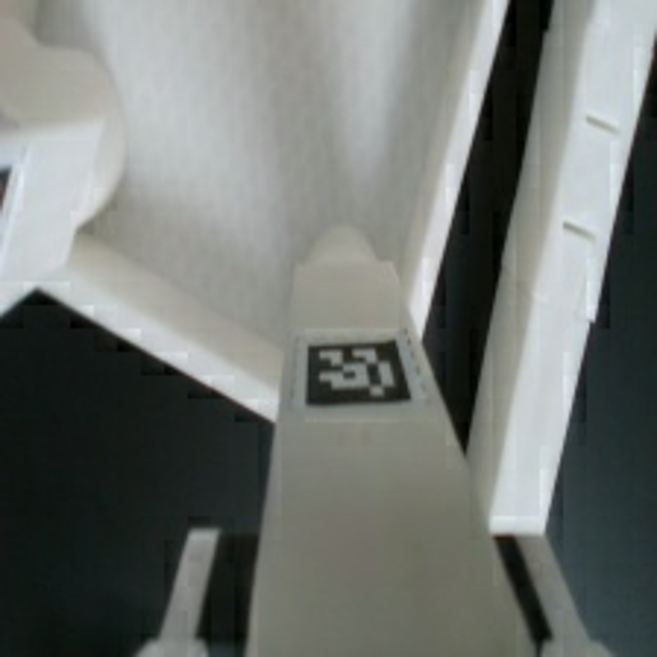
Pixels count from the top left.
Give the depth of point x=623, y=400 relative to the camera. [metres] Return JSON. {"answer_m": 0.189}
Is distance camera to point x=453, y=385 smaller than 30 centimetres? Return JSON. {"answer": true}
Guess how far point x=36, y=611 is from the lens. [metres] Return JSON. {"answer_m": 0.206}
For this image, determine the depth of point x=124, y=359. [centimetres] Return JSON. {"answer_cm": 18.6}
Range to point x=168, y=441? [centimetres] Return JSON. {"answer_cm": 19.2}
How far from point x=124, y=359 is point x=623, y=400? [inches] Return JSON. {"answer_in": 8.0}
